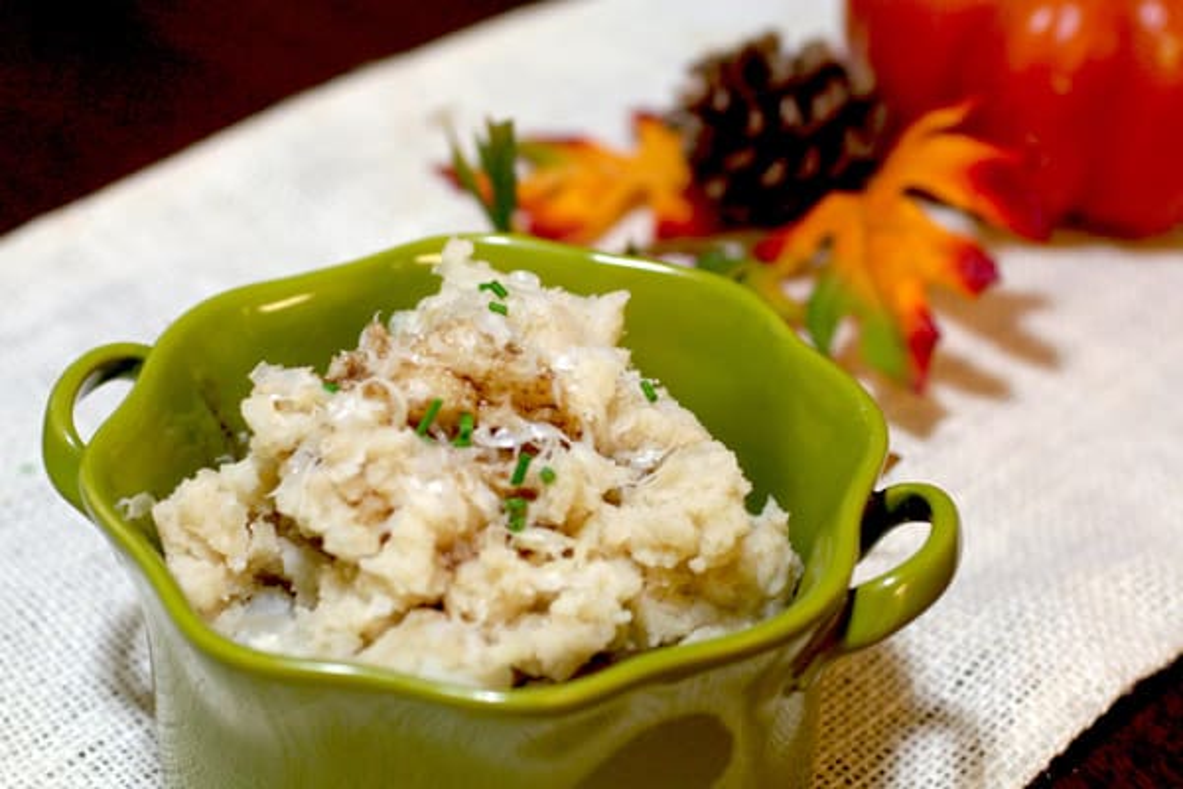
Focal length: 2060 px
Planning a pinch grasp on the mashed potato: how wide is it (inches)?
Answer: about 3.7 inches
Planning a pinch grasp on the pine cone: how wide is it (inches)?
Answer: about 1.7 inches
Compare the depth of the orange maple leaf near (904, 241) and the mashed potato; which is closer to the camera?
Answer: the mashed potato
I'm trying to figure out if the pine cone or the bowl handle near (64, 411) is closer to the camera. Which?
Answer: the bowl handle
